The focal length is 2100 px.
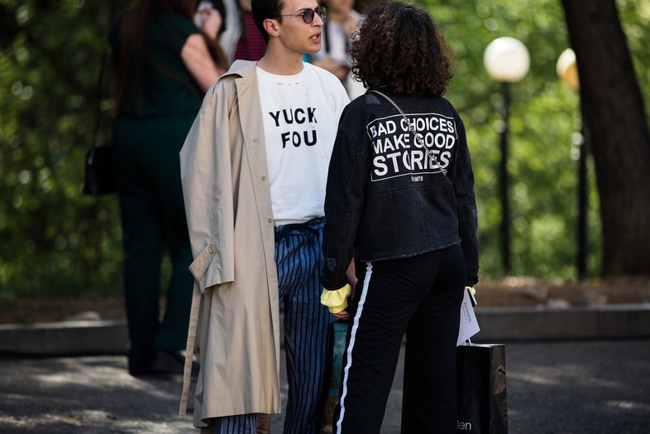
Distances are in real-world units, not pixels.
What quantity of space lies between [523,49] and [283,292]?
897 inches

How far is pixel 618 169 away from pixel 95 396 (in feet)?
37.0

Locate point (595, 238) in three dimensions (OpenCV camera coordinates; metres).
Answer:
(6.39, 0.50, 49.60)

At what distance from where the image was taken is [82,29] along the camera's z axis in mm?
27779

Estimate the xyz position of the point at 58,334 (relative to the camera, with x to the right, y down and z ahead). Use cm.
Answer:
(-182, 80, 1437)

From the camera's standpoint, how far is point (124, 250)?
41.0 feet

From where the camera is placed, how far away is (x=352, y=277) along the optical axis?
24.9ft

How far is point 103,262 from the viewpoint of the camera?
1155 inches

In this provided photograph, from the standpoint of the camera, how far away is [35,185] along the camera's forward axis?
90.9 ft

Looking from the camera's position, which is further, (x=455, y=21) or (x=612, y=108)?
(x=455, y=21)

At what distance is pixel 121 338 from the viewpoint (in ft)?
48.1

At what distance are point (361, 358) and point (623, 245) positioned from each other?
15085 mm

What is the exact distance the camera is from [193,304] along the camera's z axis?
7949 mm

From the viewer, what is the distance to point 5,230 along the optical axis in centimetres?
2883

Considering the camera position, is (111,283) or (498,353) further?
(111,283)

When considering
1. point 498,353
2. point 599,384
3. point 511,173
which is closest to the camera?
point 498,353

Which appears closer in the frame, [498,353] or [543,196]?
[498,353]

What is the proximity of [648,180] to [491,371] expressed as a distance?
14578 millimetres

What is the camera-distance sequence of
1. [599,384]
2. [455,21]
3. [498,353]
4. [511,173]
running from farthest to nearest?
[511,173], [455,21], [599,384], [498,353]

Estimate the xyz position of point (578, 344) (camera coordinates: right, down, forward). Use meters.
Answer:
(1.80, 0.90, 14.93)

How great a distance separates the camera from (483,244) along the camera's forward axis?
53721 millimetres

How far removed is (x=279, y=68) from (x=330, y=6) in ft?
19.7

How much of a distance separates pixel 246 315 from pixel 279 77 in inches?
38.9
